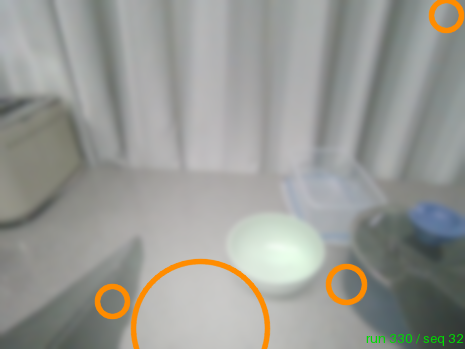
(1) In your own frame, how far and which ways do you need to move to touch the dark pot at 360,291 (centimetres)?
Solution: 14.8 cm right / 22.9 cm down / 16.1 cm forward
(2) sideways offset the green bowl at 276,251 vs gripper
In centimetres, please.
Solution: 5.9 cm right
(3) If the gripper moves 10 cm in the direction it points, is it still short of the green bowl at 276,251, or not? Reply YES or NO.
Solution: YES
